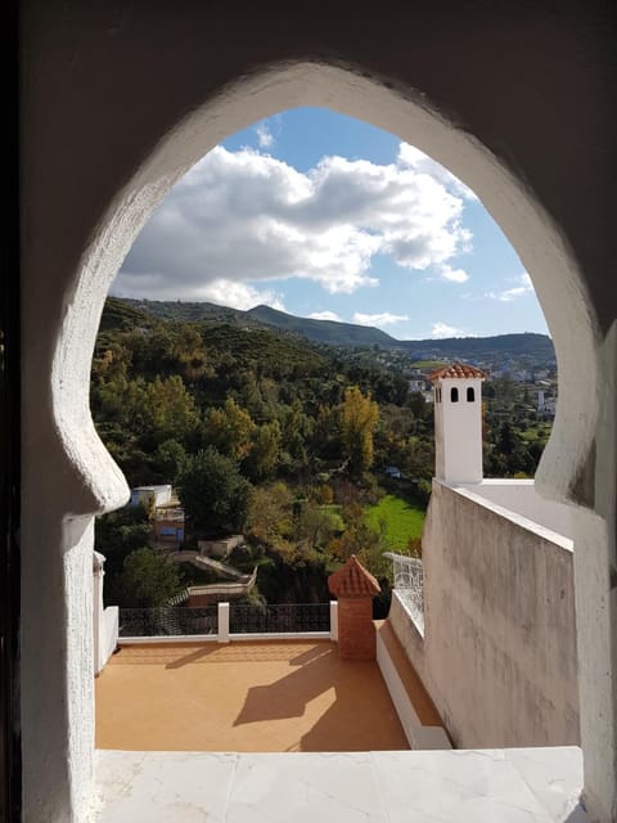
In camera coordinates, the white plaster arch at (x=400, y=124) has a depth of 109 centimeters.
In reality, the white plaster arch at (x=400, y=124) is 83 centimeters wide.
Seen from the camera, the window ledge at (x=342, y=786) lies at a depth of 110 centimeters.
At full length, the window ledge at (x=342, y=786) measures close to 87 centimeters.
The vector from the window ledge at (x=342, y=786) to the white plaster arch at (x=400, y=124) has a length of 120 centimeters.
